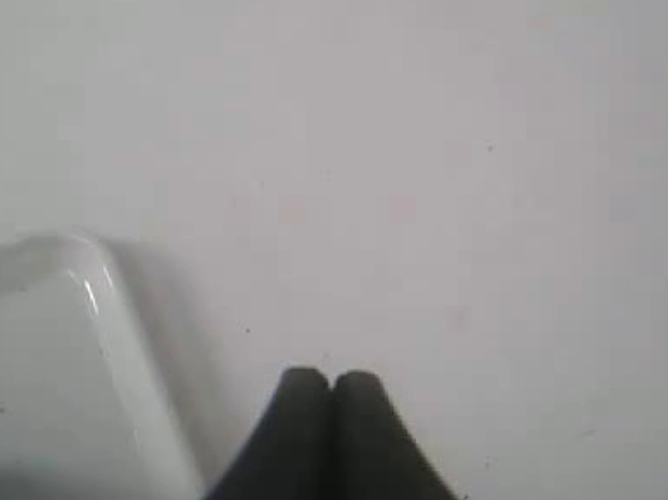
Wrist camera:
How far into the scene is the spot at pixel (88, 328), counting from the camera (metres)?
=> 0.349m
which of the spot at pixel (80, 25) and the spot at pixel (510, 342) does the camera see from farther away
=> the spot at pixel (80, 25)
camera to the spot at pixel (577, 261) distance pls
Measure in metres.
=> 0.356m
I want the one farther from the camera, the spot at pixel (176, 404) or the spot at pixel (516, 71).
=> the spot at pixel (516, 71)
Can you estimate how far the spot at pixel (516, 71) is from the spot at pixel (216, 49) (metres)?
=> 0.141m
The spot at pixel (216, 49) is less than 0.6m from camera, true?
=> yes
